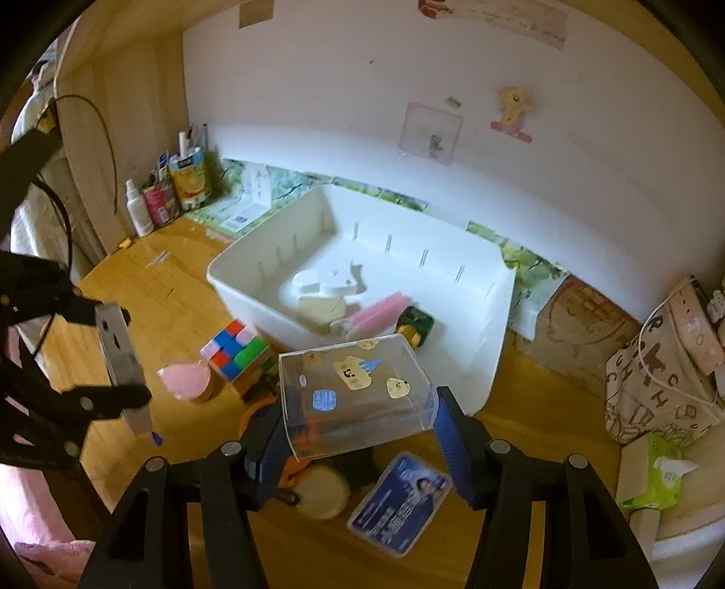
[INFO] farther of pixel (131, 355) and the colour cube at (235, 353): the colour cube at (235, 353)
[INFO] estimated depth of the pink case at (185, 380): 260 millimeters
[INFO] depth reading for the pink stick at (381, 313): 331 millimeters
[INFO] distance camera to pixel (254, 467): 66 millimeters
